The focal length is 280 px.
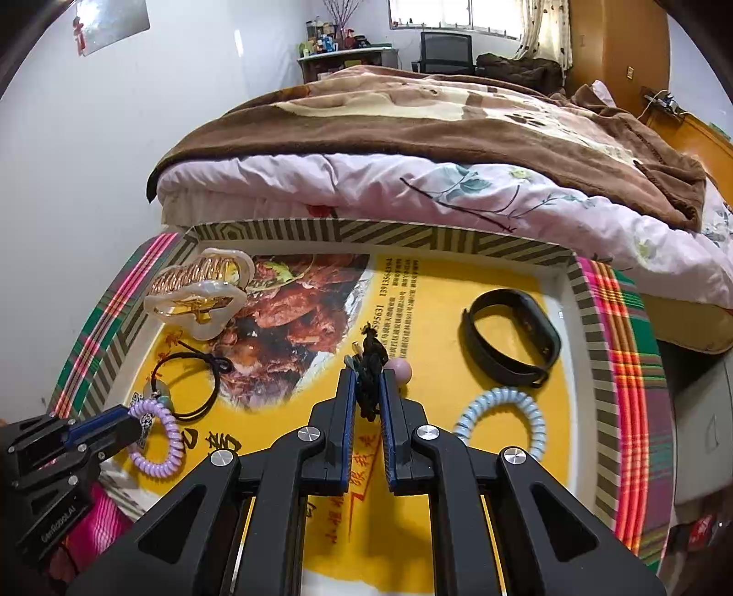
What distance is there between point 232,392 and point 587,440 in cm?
21.2

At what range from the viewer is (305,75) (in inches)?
69.03

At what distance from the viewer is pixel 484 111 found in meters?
0.661

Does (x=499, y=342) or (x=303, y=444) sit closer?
(x=303, y=444)

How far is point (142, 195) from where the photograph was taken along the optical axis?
957mm

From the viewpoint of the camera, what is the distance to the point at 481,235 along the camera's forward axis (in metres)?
0.178

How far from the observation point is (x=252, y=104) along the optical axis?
2.192ft

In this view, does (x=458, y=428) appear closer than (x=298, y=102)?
Yes

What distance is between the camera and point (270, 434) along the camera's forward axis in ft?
0.455

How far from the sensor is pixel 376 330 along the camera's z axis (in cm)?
17.4

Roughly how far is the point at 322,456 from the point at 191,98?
1747 millimetres

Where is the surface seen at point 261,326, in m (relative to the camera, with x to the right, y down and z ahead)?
(-0.070, 0.013, 0.184)

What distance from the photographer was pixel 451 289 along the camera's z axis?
189 millimetres

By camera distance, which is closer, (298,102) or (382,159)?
(382,159)

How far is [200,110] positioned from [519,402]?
70.63 inches

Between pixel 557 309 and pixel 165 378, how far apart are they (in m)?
0.291

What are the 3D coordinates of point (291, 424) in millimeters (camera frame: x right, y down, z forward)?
(-40, 64, 142)

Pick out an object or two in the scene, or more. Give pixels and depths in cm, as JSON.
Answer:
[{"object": "brown blanket", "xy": [412, 109], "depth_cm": 63.9}, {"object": "bed", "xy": [435, 151], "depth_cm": 44.3}]
